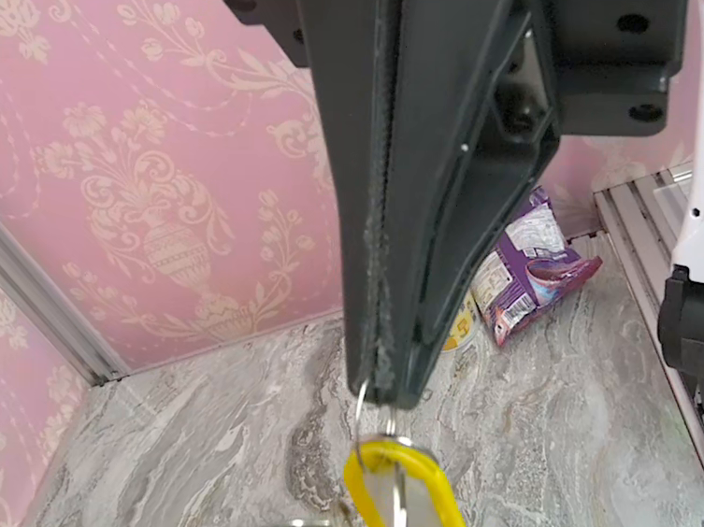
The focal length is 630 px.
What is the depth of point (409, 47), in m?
0.115
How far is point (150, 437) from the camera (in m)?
0.751
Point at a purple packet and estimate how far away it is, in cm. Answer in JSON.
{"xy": [531, 269], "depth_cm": 66.6}
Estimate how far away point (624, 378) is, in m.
0.567
